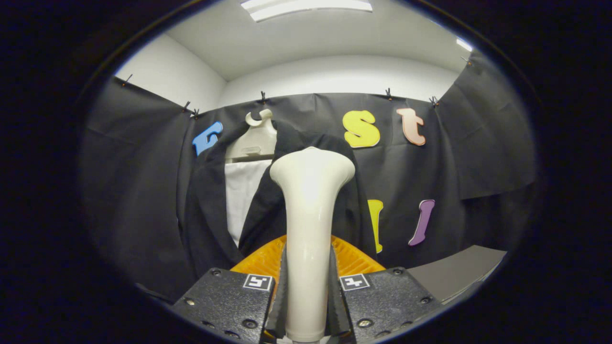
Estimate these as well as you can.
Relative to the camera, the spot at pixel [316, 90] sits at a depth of 41.1 in.
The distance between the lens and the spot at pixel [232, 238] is 9.9 in.
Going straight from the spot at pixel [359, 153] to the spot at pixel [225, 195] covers 23.9 in.
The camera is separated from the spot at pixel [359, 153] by 27.7 in.
